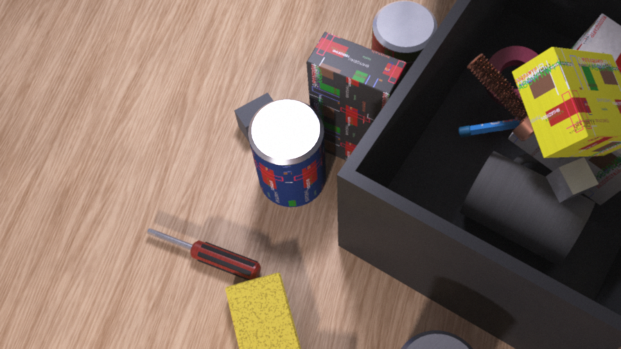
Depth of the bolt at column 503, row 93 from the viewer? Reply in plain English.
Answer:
From where the picture was taken, the bolt at column 503, row 93 is about 0.663 metres away.
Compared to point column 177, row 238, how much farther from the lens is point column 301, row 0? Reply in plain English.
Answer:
With point column 177, row 238 set to zero depth, point column 301, row 0 sits at 0.149 metres.
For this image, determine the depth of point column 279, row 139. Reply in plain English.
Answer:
The estimated depth of point column 279, row 139 from the camera is 0.690 metres.
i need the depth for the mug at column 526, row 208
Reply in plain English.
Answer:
The mug at column 526, row 208 has a depth from the camera of 0.691 metres.
